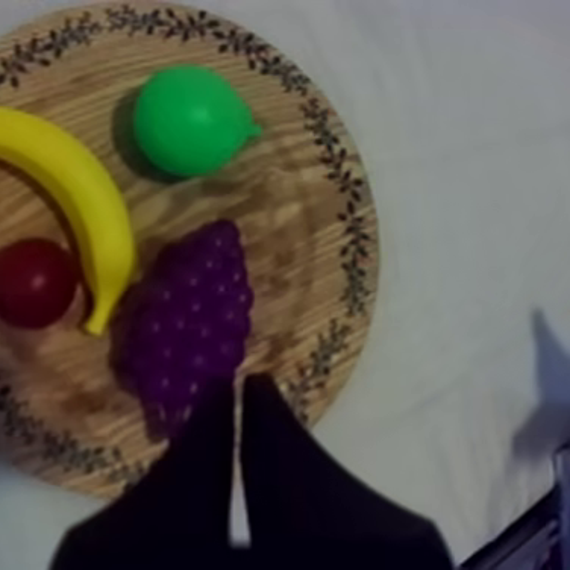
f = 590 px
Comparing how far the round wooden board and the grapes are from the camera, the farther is the round wooden board.
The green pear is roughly 0.07 m across.
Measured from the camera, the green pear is 0.34 m away.
